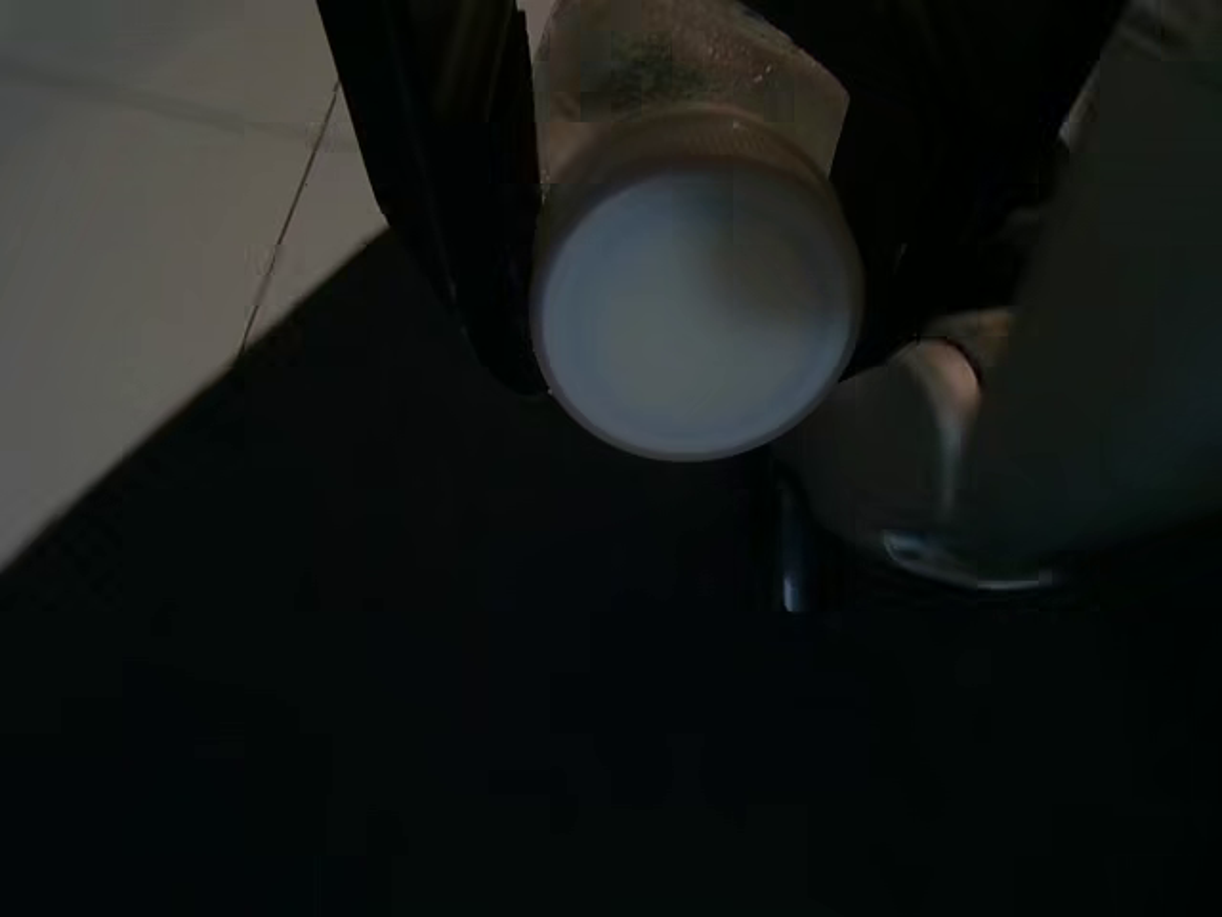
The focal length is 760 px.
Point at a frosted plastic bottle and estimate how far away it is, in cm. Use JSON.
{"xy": [697, 304], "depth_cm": 8.0}
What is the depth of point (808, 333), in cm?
8.2
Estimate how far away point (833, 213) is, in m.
0.076
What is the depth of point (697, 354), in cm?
8.4
